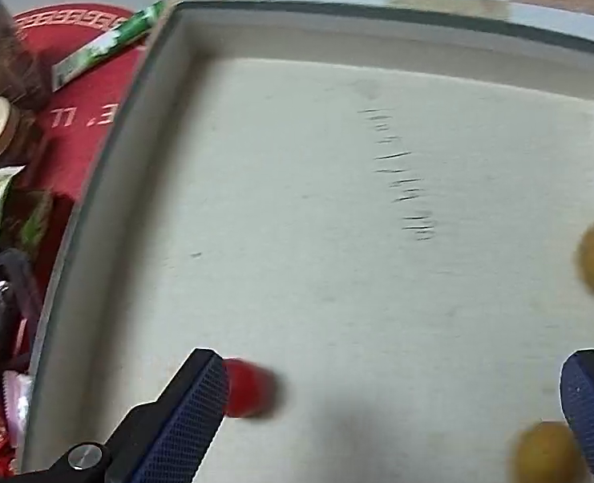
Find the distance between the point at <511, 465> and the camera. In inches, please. 5.7 in
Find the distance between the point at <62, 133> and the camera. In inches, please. 19.2 in
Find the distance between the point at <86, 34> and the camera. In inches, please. 21.5 in
